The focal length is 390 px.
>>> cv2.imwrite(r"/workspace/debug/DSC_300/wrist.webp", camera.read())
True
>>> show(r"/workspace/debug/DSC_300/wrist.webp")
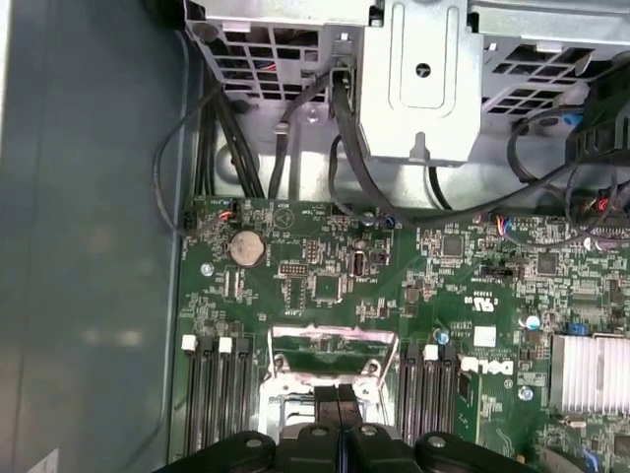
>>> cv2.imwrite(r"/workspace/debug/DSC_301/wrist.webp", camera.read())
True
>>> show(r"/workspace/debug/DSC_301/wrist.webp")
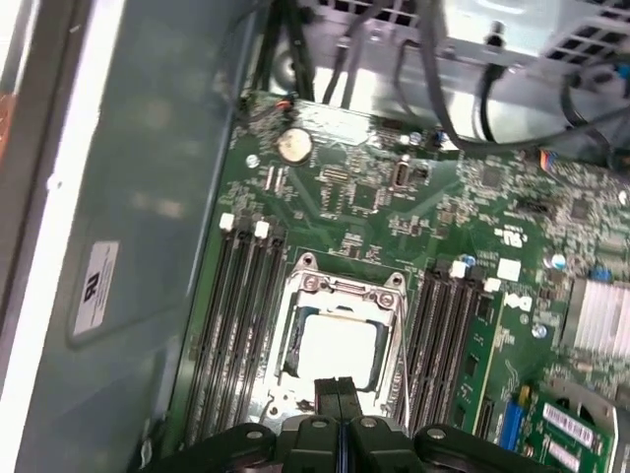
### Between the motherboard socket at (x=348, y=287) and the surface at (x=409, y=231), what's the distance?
About 51 mm

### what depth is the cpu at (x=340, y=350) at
About 229 mm

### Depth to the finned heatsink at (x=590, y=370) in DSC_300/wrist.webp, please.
About 222 mm

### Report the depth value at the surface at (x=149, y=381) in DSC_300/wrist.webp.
About 204 mm

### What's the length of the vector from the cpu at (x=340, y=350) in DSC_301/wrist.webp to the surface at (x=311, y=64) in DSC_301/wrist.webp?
About 182 mm

